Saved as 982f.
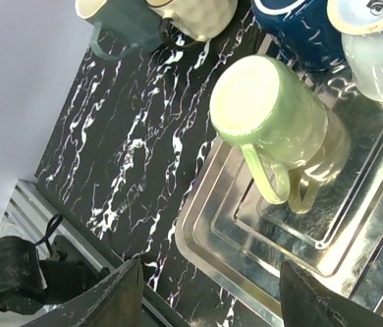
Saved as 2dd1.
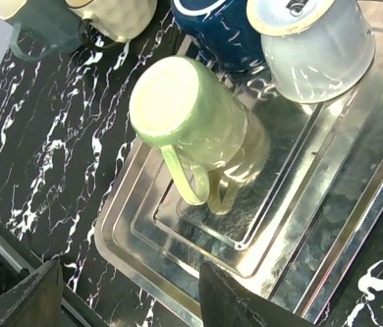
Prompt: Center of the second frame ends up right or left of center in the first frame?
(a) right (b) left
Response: a

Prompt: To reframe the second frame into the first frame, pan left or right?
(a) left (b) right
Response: a

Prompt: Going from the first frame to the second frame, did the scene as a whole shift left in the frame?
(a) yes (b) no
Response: a

